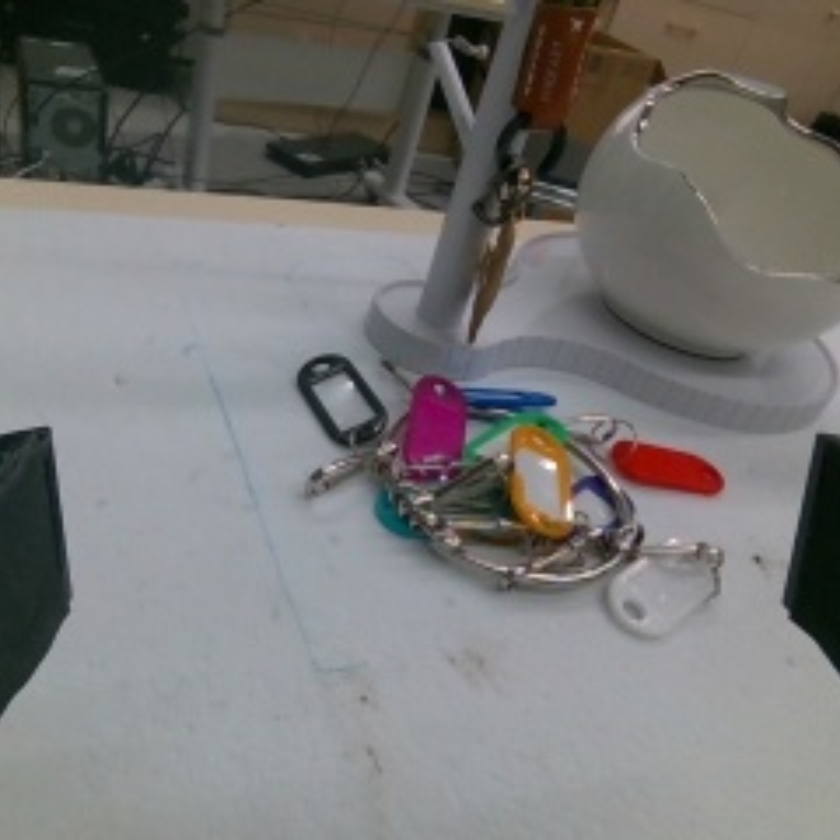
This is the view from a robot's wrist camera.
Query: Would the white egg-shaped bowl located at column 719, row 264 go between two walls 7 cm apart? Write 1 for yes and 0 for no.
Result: 0
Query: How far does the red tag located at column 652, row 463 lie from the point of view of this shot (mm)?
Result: It's 293 mm away.
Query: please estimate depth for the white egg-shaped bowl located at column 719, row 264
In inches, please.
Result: The white egg-shaped bowl located at column 719, row 264 sits about 11.9 in away.
